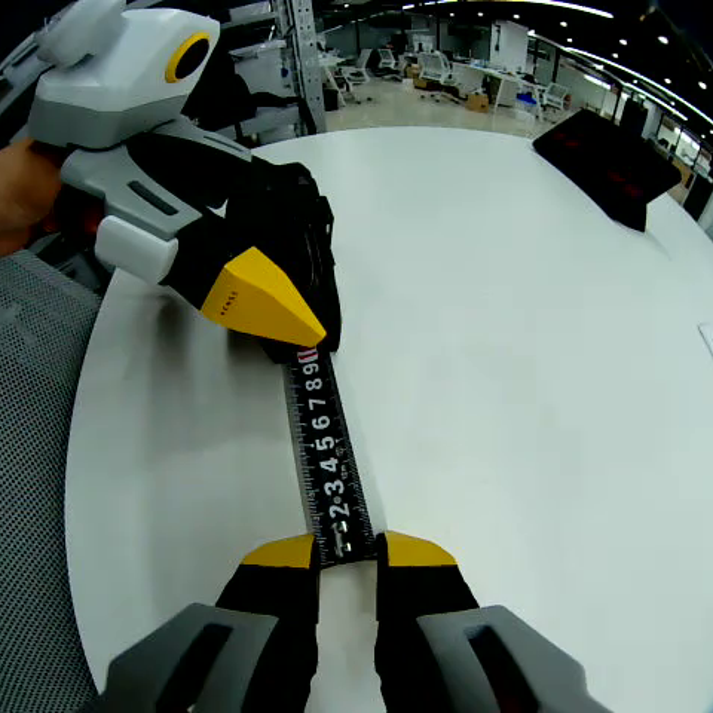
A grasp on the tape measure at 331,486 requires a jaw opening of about 2 centimeters.
